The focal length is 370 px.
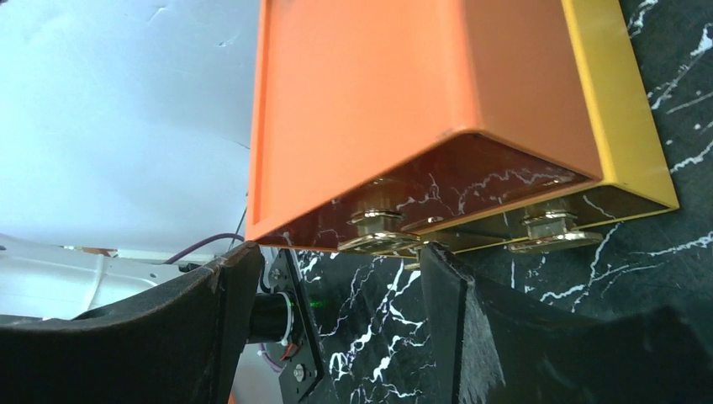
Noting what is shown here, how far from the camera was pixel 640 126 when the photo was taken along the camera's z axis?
0.519 feet

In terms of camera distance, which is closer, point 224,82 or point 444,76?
point 444,76

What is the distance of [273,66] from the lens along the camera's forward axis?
0.22m

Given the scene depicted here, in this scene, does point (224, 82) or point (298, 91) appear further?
point (224, 82)

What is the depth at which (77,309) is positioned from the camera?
331 millimetres

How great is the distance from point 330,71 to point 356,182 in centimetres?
6.0

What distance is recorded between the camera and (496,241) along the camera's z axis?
0.23 meters

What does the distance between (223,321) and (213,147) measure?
0.57 metres

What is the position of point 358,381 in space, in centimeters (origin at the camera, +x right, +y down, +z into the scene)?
(0.1, 16.8, 34.7)

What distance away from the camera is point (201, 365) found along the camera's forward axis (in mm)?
93

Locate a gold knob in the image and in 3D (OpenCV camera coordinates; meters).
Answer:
(378, 227), at (0.009, 0.009, 0.153)

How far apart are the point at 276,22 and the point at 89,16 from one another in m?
0.37

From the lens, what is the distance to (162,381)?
0.07 meters

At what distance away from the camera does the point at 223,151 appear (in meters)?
0.63

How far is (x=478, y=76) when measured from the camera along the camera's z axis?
0.09 m

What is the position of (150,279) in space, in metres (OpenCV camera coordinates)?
(-0.209, 0.075, 0.367)

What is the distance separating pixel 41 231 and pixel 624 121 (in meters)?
0.81

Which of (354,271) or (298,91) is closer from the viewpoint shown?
(298,91)
